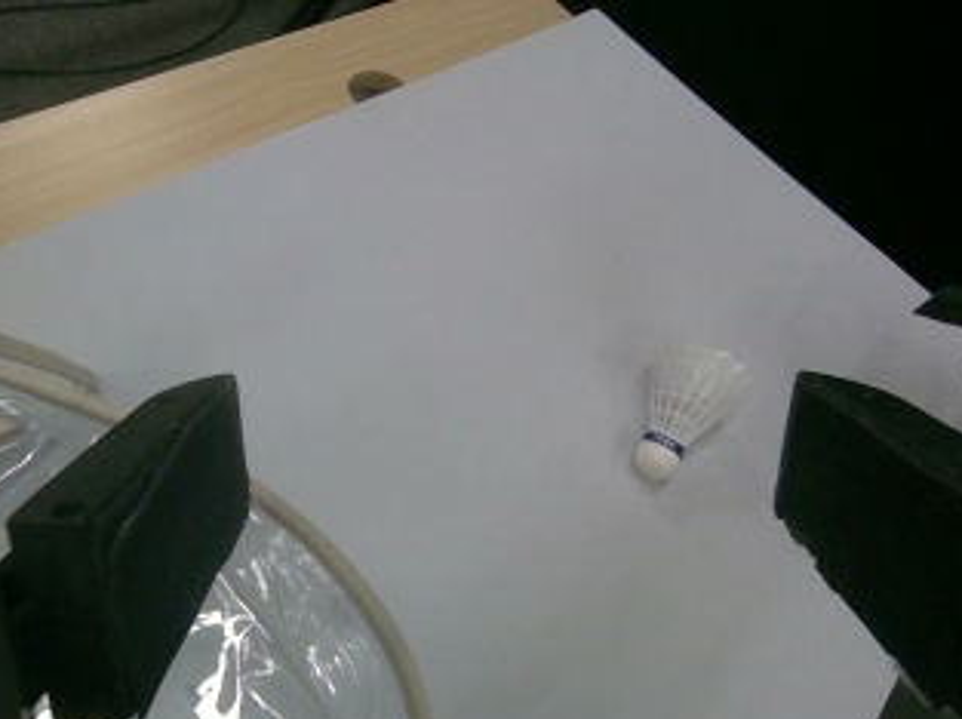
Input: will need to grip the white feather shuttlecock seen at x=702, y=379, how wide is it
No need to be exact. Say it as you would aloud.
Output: Four centimetres
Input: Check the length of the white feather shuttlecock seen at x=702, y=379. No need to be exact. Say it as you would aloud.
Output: Seven centimetres
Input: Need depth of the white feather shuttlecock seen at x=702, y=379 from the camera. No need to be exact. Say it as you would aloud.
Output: Thirty-eight centimetres
